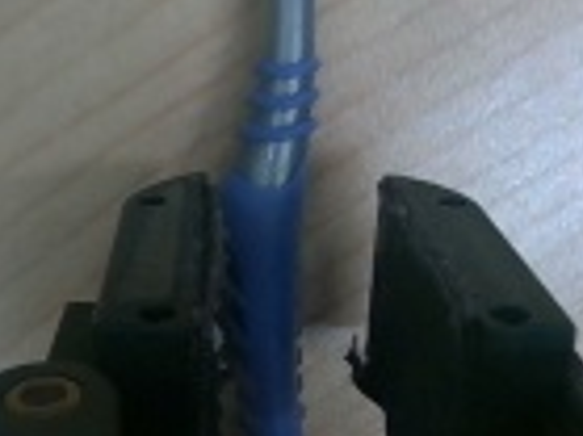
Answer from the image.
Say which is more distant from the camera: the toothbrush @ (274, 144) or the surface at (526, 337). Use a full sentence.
Of the pair the toothbrush @ (274, 144) and the surface at (526, 337), the one farther out is the toothbrush @ (274, 144).

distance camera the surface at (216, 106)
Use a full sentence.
The surface at (216, 106) is at a depth of 10.9 centimeters.

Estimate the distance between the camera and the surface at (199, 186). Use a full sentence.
Seen from the camera, the surface at (199, 186) lies at a depth of 10.3 centimeters.

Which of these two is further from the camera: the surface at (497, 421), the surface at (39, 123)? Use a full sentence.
When the surface at (497, 421) and the surface at (39, 123) are compared by camera distance, the farther is the surface at (39, 123).

